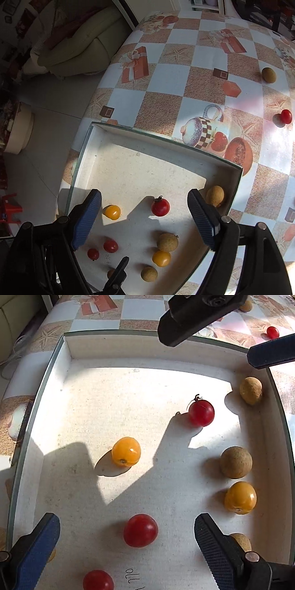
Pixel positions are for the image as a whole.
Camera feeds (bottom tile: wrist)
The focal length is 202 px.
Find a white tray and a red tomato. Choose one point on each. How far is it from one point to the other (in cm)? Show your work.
White tray: pixel (278, 447), depth ≈ 14.0 cm
Red tomato: pixel (140, 530), depth ≈ 12.5 cm
Difference in the image plane ≈ 13.7 cm
Depth difference = 14.0 − 12.5 = 1.5 cm
Total distance = √(difference in the image plane² + depth difference²) = √(13.7² + 1.5²) = 13.8 cm
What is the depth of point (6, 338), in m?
0.706
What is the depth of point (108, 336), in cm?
17.2
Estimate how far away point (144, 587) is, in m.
0.130
